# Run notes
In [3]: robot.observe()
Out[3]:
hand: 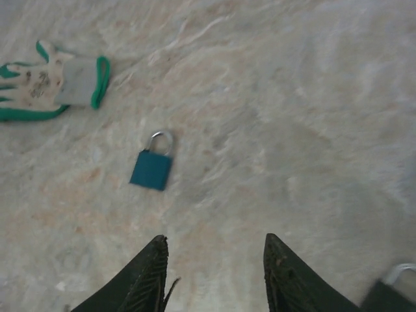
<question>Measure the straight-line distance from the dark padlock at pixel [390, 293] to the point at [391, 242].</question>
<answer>about 3.4 cm</answer>
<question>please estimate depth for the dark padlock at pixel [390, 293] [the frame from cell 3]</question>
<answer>about 16.6 cm</answer>
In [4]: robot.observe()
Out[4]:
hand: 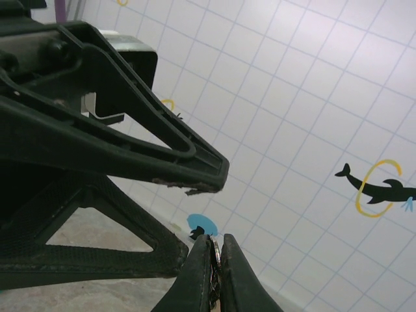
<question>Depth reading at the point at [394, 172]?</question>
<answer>about 51.7 cm</answer>
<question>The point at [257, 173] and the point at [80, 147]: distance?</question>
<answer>about 56.4 cm</answer>
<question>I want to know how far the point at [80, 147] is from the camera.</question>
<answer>about 6.3 cm</answer>
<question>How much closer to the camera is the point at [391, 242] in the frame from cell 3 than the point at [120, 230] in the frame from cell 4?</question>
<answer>38.9 cm</answer>
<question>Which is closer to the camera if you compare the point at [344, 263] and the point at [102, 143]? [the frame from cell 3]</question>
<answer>the point at [344, 263]</answer>
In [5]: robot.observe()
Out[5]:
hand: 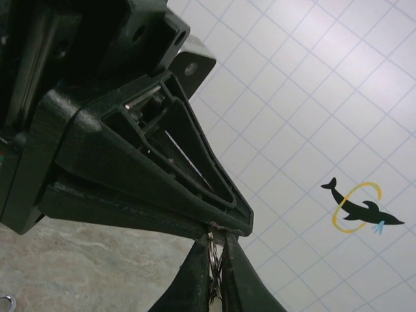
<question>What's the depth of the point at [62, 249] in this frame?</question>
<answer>about 39.9 cm</answer>
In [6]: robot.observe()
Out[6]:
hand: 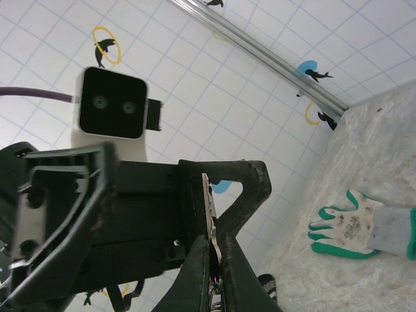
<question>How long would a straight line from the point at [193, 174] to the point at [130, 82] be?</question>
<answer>about 7.4 cm</answer>
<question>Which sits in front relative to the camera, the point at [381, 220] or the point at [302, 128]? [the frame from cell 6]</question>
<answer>the point at [381, 220]</answer>
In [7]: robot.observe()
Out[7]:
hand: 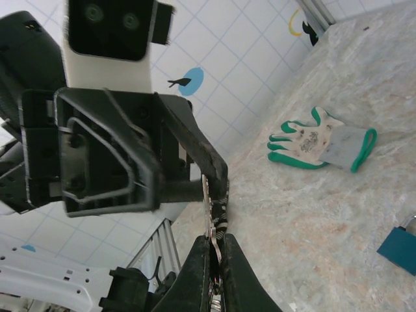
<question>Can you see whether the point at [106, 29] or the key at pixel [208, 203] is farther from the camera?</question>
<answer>the point at [106, 29]</answer>
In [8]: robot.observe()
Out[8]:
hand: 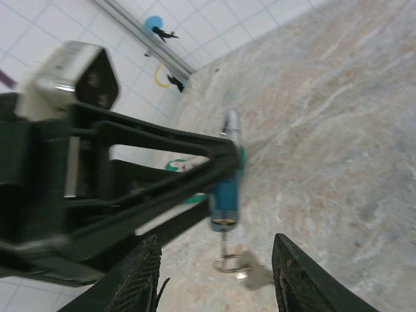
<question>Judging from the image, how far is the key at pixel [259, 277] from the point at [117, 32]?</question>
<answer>about 69.7 cm</answer>
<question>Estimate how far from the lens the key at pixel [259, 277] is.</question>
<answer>about 26.7 cm</answer>
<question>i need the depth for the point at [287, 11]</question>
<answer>about 51.1 cm</answer>
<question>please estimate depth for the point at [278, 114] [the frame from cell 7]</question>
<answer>about 62.0 cm</answer>
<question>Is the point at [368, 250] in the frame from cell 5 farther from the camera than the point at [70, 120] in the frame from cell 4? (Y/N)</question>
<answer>Y</answer>
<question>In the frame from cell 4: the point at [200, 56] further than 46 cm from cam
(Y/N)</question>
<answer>Y</answer>
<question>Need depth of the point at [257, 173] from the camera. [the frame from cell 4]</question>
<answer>about 60.7 cm</answer>
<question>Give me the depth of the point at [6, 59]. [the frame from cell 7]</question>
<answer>about 17.1 cm</answer>
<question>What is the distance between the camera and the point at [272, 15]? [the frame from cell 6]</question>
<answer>about 62.4 cm</answer>
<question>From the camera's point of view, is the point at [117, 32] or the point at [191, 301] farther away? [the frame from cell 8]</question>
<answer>the point at [117, 32]</answer>
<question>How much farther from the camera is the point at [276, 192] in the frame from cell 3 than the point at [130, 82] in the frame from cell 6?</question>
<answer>5.2 cm</answer>
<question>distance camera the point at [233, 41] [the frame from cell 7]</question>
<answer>about 67.7 cm</answer>
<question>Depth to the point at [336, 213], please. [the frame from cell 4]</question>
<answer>about 56.4 cm</answer>
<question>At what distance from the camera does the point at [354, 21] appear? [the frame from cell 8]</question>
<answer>about 35.5 cm</answer>
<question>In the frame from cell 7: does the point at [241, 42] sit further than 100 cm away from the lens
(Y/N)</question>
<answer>N</answer>
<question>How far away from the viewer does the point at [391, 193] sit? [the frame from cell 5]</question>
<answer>about 54.3 cm</answer>
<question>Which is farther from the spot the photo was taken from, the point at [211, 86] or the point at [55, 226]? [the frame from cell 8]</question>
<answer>the point at [211, 86]</answer>
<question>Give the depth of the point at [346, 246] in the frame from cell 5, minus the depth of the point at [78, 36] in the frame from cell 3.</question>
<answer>19.1 cm</answer>
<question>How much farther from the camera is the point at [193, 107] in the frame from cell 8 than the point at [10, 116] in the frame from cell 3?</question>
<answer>26.9 cm</answer>
